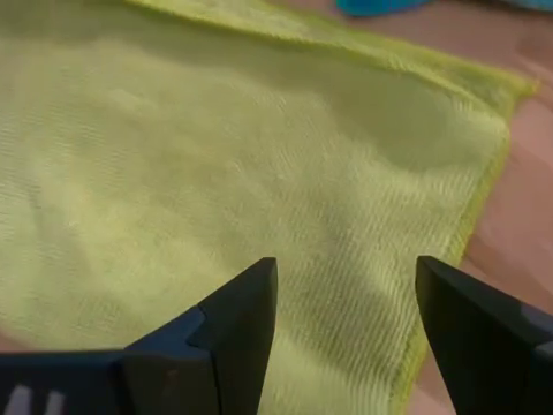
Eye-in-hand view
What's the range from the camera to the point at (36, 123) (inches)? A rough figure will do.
6 inches
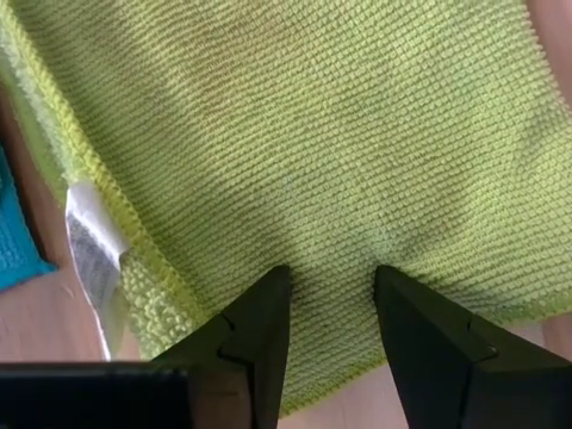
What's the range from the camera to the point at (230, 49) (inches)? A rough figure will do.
4 inches
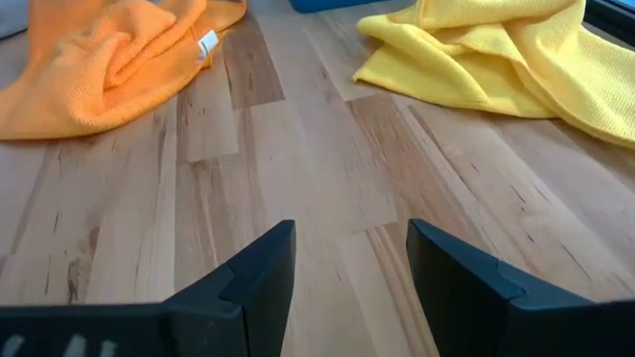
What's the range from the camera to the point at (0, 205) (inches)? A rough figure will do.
9 inches
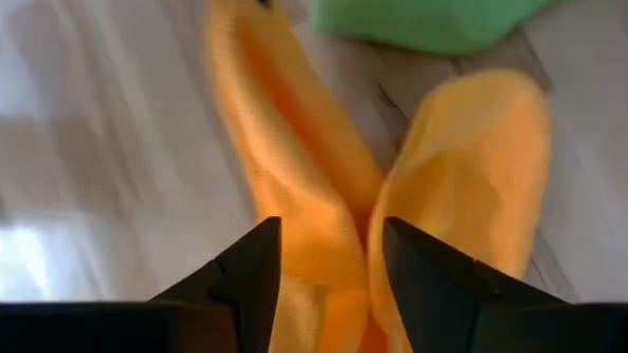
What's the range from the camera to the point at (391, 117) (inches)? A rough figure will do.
8 inches
